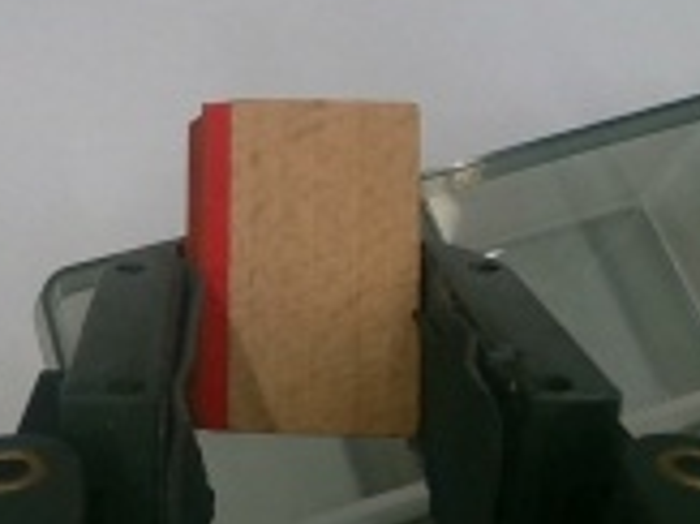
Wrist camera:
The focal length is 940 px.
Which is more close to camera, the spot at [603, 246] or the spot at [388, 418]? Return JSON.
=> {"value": "spot at [388, 418]"}
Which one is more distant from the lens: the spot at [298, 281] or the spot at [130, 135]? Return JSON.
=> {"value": "spot at [130, 135]"}
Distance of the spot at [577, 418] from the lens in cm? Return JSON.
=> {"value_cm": 7.4}
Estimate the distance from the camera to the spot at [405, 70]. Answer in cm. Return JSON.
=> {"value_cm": 21.8}
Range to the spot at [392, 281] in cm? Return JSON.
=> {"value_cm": 8.7}
